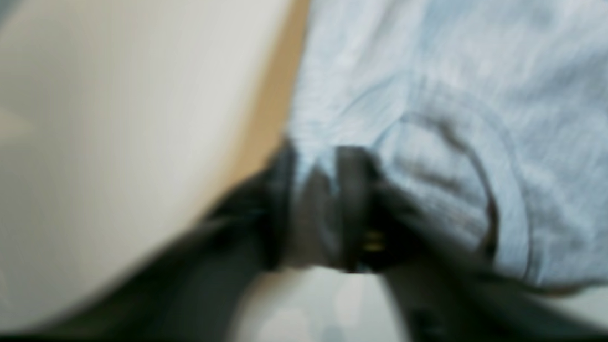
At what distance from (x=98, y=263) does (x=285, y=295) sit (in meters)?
0.15

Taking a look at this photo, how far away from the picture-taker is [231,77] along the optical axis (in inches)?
8.95

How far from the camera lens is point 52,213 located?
242 millimetres

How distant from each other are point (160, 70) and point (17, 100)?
0.12 metres

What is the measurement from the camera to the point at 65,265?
24.0 centimetres

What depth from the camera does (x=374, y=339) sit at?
0.20m

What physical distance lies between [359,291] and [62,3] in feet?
1.05

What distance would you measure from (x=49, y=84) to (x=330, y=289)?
267 millimetres

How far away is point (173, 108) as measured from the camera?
0.763 ft

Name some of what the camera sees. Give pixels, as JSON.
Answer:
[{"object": "T-shirt", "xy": [475, 104]}]

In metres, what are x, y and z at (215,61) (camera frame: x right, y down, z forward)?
(-0.065, -0.082, 0.230)

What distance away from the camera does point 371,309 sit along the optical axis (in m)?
0.20

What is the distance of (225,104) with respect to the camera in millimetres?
227

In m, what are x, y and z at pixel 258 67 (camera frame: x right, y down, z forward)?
(-0.033, -0.075, 0.224)

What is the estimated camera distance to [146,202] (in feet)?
0.77
